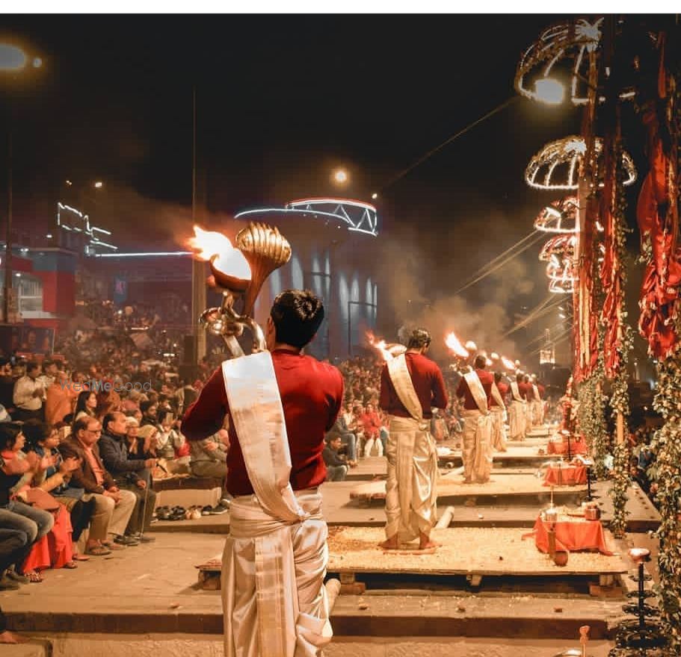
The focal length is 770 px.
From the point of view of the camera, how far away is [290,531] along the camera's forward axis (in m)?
3.71

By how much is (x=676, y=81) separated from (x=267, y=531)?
13.0ft

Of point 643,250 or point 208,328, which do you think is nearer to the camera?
point 208,328

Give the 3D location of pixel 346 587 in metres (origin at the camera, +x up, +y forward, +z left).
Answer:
(-2.36, 7.03, -0.05)

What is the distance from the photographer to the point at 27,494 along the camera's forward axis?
766 centimetres

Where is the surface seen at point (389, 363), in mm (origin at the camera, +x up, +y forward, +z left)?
(-358, 7789, -497)

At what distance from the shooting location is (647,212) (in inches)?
216

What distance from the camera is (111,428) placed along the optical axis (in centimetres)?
954

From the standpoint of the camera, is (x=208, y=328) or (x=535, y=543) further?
(x=535, y=543)

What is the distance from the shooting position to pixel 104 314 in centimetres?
4009

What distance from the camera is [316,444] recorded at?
387 centimetres

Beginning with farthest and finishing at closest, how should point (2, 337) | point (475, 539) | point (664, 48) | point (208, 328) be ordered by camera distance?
point (2, 337)
point (475, 539)
point (664, 48)
point (208, 328)

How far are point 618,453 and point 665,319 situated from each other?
4375 mm

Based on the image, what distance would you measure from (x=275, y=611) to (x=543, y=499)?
8370mm

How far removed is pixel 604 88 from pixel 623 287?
7.94 ft

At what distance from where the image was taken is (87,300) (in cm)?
4266

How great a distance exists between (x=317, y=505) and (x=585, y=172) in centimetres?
1087

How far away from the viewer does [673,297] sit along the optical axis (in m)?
5.11

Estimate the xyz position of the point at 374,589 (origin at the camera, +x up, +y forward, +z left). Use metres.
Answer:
(-2.43, 7.17, -0.31)

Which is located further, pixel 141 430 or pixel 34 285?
pixel 34 285

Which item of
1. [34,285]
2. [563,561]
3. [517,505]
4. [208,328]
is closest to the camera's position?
[208,328]

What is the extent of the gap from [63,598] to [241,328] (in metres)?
4.43

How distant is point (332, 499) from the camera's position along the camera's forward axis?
464 inches
